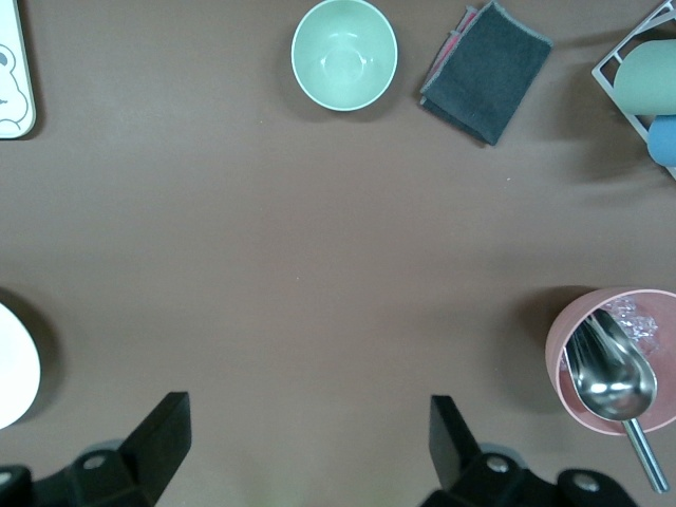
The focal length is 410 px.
### What's the distance from my viewpoint to pixel [574, 349]? Answer in centimeters.
approx. 53.1 centimetres

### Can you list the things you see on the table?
Green bowl, folded cloth, white rack with green and blue items, pink container with metal utensils, white round object, white item with a cartoon animal.

### How far off is pixel [576, 456] from whoever took this picture? Answer in centimeters.
approx. 63.2 centimetres

### distance from the plate @ [16, 365] to pixel [18, 296]? Answer in centimeters.
approx. 10.0 centimetres

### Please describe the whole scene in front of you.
I'm looking down at a grey-brown surface with items spread around its edges and an open space in the middle. A light green bowl and a folded dark grey cloth are at the top, with a white rack holding green and blue items in the upper right corner. A pink container with metal utensils is on the right, a white round object and a white item with a cartoon animal are partly visible on the left, and my black gripper fingers show at the bottom.

### So how far away from us is the plate @ [16, 365] in this picture? Answer in centimeters.
approx. 57.5 centimetres

